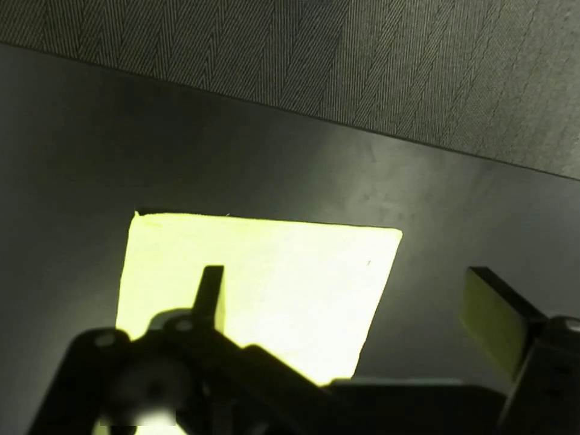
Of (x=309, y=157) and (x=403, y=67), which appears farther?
(x=403, y=67)

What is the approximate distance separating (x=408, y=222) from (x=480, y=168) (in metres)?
0.11

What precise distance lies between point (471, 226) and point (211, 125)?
35.5 cm

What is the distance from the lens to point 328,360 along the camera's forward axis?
587mm

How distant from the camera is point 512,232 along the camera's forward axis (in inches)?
23.81

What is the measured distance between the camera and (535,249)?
627 millimetres

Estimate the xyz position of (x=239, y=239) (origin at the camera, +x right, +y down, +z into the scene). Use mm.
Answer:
(-56, 24, 488)

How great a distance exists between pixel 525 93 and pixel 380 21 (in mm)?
523

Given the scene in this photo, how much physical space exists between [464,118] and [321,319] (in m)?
1.00

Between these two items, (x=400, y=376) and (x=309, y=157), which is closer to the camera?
(x=309, y=157)

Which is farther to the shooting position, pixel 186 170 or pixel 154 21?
pixel 154 21

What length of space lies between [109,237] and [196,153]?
125 mm

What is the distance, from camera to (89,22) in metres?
1.00

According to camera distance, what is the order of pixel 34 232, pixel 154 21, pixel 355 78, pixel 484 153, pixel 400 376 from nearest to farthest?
1. pixel 34 232
2. pixel 400 376
3. pixel 154 21
4. pixel 355 78
5. pixel 484 153

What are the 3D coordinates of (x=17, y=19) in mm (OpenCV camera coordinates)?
(-610, -445, 960)

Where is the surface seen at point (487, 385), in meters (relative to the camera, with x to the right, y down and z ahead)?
(0.302, 0.257, 0.700)

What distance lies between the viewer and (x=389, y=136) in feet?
1.65

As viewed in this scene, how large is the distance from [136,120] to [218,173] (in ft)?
0.31

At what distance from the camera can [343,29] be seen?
115.2 centimetres

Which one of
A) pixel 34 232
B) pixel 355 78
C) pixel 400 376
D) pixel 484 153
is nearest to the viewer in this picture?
pixel 34 232

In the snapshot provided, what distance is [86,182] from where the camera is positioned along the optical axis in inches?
16.49

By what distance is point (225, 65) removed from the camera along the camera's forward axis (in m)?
1.11

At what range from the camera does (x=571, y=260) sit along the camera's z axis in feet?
2.15
